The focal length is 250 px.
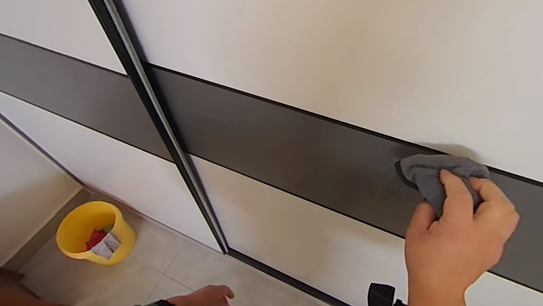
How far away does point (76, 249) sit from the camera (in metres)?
1.18

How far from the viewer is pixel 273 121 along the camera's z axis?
72.6cm

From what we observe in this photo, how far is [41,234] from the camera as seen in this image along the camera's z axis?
1200 millimetres

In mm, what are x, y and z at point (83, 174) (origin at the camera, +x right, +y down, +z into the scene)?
(-1085, 127, 1463)

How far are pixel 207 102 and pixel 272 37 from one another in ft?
0.68

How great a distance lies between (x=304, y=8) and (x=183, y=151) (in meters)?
0.42

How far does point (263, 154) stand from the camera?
75.3cm

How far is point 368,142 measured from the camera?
750 millimetres

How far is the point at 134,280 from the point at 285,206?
2.527 feet

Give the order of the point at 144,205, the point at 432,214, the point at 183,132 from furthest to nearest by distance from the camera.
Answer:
the point at 144,205, the point at 183,132, the point at 432,214

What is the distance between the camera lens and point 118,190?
1573 millimetres

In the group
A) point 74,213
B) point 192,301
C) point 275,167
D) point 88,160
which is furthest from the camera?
point 88,160

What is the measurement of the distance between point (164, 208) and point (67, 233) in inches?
23.74

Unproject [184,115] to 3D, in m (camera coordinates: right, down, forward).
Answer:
(-0.194, -0.083, 0.567)

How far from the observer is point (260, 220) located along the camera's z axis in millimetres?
1151

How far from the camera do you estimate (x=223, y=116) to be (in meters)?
0.65

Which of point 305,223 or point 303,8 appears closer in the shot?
point 303,8

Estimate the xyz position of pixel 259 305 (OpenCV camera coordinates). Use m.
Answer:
(-0.054, 0.705, 1.173)

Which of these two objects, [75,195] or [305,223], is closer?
[305,223]

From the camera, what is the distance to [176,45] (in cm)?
46.7

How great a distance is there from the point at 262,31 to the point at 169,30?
191 mm

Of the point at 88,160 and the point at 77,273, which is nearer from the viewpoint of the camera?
the point at 77,273

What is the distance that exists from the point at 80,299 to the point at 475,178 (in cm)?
147.1
